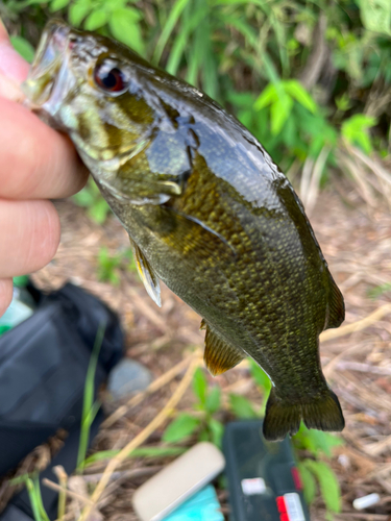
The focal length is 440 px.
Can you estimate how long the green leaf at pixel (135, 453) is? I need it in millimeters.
120

